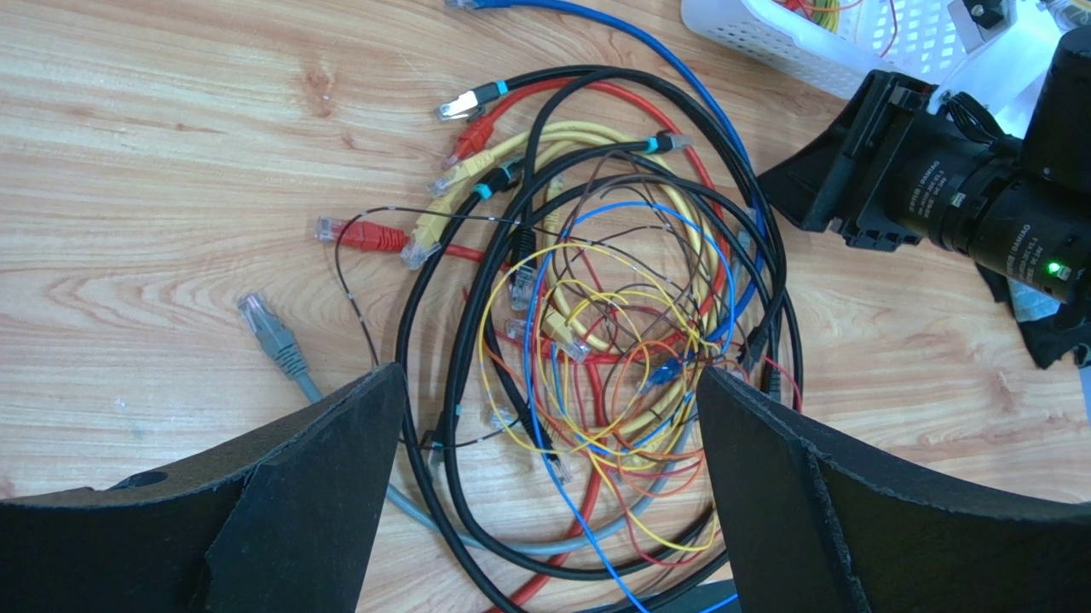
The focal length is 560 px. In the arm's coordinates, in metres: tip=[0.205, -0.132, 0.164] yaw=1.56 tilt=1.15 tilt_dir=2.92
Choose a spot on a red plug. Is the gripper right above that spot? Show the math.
Red plug: pixel (369, 237)
Going straight down, the gripper lands at: (421, 408)
Error right in the image ≈ -0.036 m
Error up in the image ≈ 0.084 m
Image right, in the arm's axes = (cos(yaw), sin(yaw)) = (cos(1.56), sin(1.56)) = (0.011, 1.000)
Image up, in the arm's axes = (-sin(yaw), cos(yaw)) = (-1.000, 0.011)
Move = error right × image right + error up × image up = -0.036 × (0.011, 1.000) + 0.084 × (-1.000, 0.011) = (-0.084, -0.035) m
Target = tip + move = (0.205, -0.132) + (-0.084, -0.035) = (0.121, -0.167) m
Length of the move = √((-0.084)² + (-0.035)²) = 0.091 m
Lined up (within 0.02 m)? 0.091 ≥ 0.02, so no
